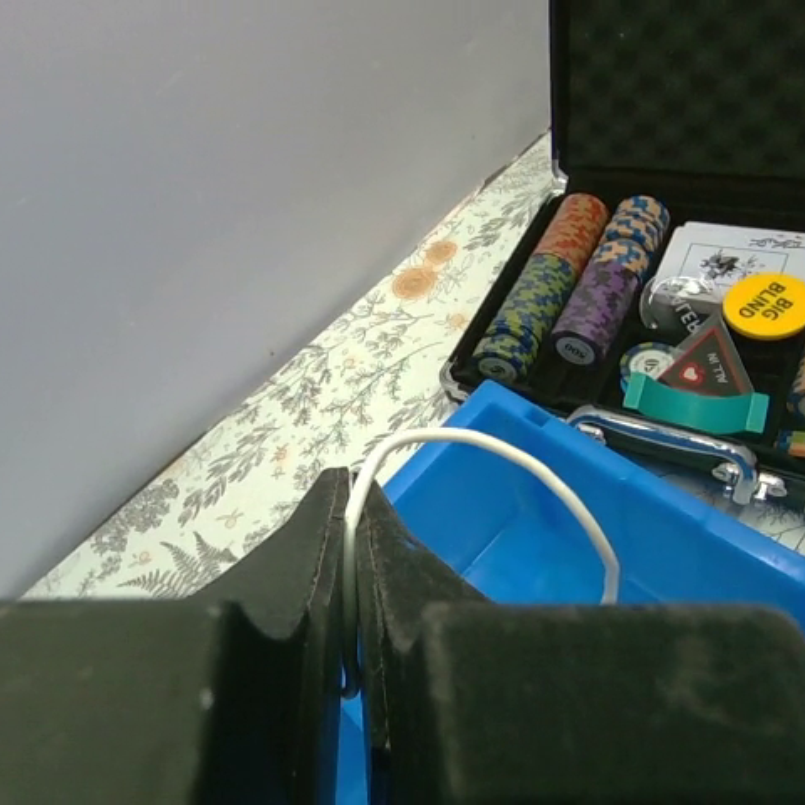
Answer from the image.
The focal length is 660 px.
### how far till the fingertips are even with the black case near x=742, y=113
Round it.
about 35 centimetres

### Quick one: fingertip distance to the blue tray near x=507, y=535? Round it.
about 28 centimetres

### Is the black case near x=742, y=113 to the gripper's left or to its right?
right

